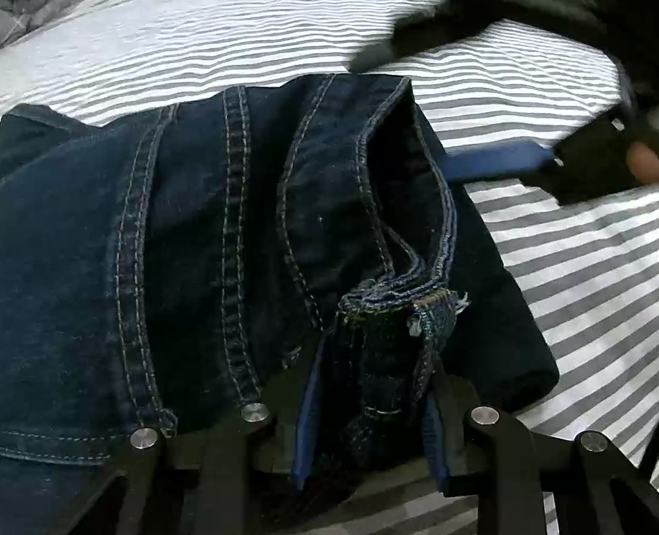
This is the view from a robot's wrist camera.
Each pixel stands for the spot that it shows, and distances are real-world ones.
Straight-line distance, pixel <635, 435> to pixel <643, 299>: 10 centimetres.
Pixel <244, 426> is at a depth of 8 centimetres.
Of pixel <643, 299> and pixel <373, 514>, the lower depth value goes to pixel <373, 514>.
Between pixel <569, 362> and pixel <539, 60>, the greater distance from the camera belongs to pixel <539, 60>.
